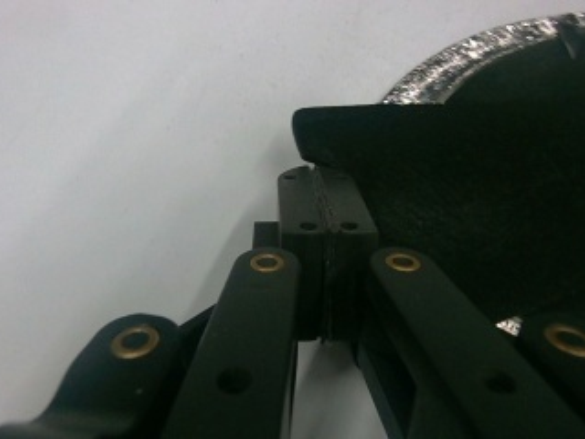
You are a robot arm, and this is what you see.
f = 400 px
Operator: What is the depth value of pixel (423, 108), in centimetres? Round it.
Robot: Depth: 11 cm.
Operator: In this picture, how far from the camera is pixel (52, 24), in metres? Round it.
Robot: Estimated at 0.14 m.
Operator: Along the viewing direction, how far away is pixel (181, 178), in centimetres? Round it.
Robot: Around 12 cm.
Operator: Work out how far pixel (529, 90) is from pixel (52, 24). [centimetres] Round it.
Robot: About 16 cm.
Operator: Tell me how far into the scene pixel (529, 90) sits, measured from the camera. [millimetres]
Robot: Estimated at 113 mm.
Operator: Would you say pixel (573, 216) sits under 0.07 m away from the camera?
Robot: no
